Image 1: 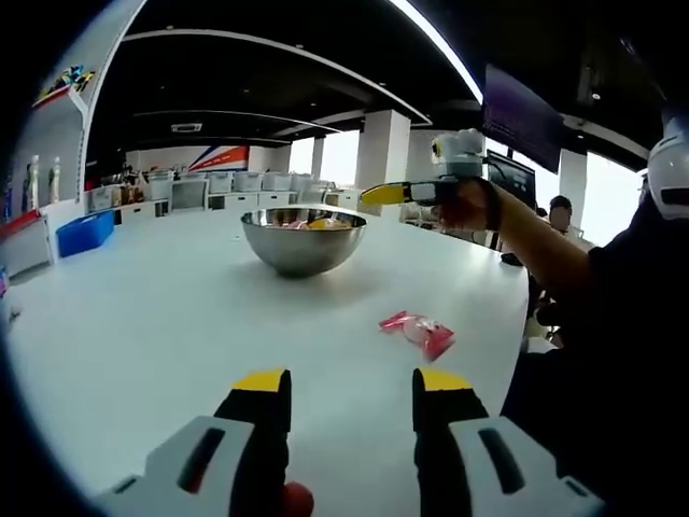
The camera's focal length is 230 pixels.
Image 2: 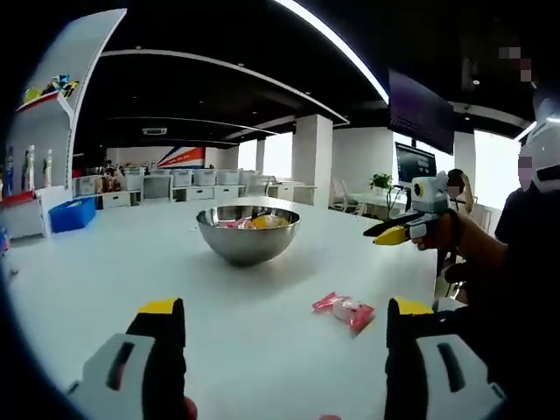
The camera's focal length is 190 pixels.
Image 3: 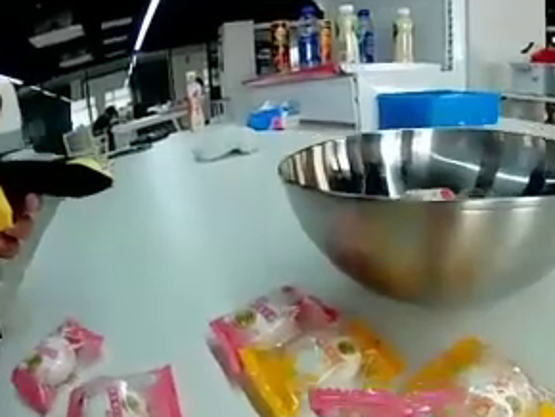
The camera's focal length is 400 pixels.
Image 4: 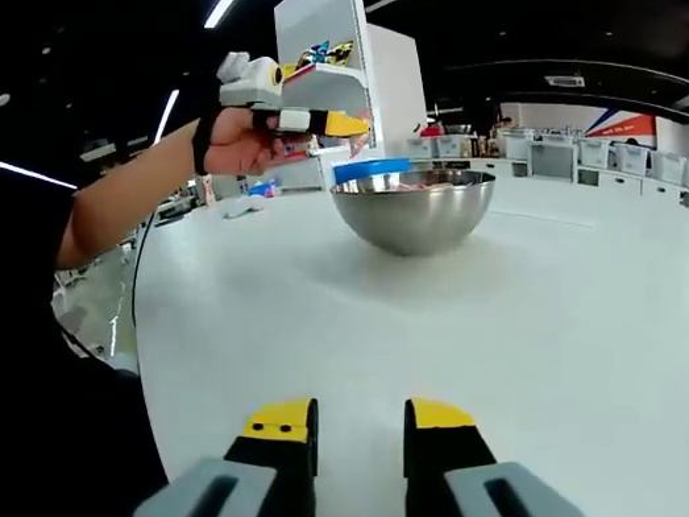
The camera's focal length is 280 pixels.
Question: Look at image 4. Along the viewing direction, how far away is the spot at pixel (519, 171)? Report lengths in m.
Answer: 1.940m

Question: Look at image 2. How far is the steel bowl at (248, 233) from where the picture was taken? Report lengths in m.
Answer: 0.260m

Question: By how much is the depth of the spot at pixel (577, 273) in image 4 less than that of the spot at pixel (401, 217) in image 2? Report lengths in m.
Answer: 0.102m

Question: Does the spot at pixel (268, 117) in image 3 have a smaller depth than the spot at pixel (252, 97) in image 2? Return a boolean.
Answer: true

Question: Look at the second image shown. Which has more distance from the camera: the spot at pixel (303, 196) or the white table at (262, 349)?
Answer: the spot at pixel (303, 196)

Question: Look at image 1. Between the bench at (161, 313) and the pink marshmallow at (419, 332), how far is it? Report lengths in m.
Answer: 0.301m

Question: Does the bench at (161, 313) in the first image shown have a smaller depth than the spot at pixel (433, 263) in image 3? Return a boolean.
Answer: false

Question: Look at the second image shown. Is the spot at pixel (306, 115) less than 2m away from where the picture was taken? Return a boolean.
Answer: false

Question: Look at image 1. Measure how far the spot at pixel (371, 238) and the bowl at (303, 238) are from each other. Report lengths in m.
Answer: 0.396m

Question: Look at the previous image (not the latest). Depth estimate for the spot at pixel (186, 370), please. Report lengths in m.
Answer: 0.217m

